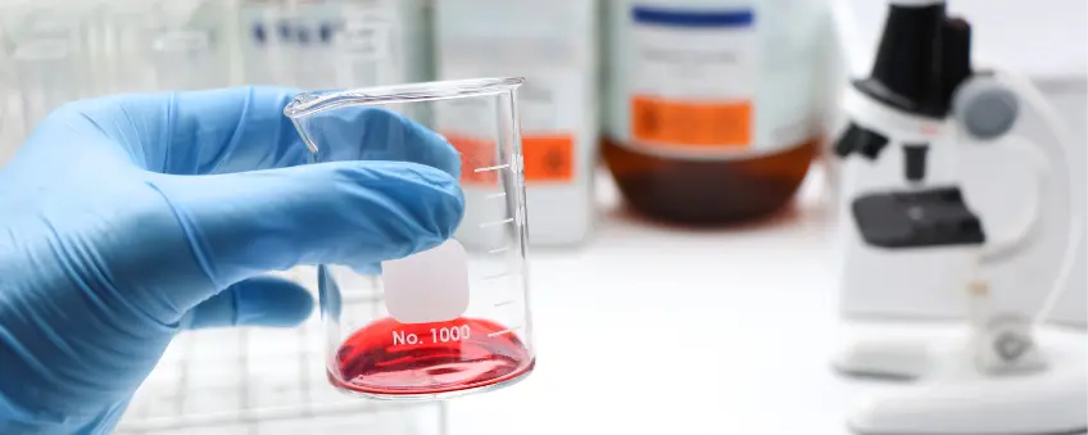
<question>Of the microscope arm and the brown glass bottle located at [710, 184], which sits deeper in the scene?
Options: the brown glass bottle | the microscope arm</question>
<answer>the brown glass bottle</answer>
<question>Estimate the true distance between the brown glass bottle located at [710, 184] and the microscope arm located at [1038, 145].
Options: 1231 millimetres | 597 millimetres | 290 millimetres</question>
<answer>290 millimetres</answer>
